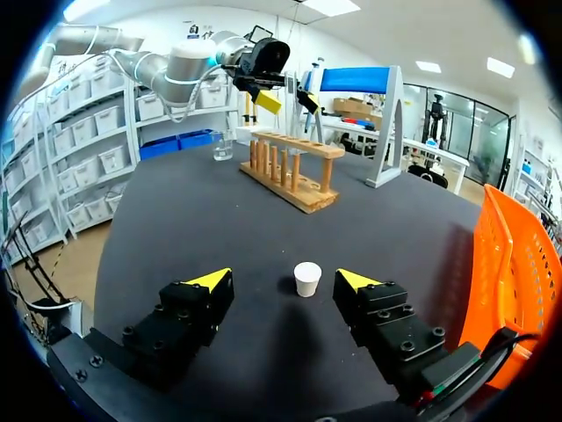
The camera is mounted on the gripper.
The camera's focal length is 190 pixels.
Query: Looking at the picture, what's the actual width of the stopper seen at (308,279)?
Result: 1.8 cm
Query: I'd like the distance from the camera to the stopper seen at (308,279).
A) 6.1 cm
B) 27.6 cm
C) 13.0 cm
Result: C
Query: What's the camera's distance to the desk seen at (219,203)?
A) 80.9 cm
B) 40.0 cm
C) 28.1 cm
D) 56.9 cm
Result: C
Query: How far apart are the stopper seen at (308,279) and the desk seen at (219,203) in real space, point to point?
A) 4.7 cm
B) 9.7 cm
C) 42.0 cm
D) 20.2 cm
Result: D
